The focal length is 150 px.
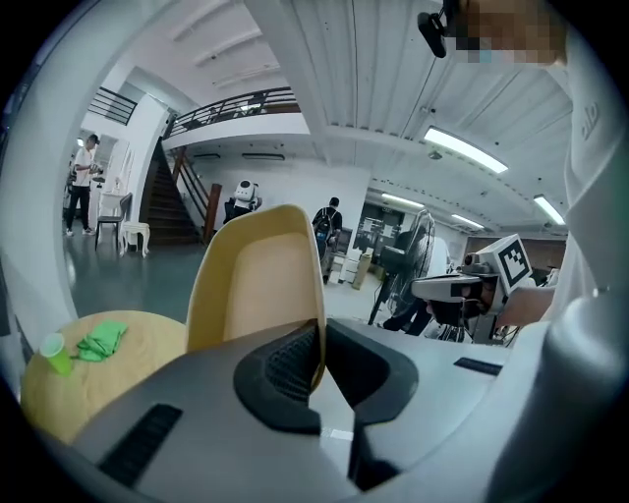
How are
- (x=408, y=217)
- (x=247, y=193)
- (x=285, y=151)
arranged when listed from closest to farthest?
(x=247, y=193), (x=285, y=151), (x=408, y=217)

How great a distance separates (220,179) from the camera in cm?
400.0

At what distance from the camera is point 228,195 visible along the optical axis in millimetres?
4026

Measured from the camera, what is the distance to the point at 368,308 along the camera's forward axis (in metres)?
2.50

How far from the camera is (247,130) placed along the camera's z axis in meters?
2.36

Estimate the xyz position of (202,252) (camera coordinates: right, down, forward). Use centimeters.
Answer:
(-201.4, 5.4, 227.0)

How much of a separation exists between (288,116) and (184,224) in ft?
10.14

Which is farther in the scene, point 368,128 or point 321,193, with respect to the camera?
point 321,193

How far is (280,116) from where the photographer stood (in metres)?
2.20

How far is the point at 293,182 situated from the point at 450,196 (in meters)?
4.38

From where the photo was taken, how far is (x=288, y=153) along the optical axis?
11.510 ft

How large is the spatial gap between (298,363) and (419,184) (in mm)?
4568

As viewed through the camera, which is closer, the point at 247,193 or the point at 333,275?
the point at 247,193

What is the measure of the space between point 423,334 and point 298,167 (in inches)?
175.18

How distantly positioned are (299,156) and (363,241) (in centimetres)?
390.5

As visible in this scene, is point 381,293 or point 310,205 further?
point 310,205

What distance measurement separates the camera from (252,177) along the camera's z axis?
380.6 cm

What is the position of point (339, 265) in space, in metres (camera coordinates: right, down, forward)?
(0.516, 0.348, 3.221)

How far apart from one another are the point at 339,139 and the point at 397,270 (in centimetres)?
245.1

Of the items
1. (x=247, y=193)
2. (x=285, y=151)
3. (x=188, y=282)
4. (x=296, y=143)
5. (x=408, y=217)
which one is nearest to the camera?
(x=188, y=282)

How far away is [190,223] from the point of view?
2755mm

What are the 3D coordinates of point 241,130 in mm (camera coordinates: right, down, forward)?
(-1549, -2489, 2384)

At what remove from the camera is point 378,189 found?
156.16 inches
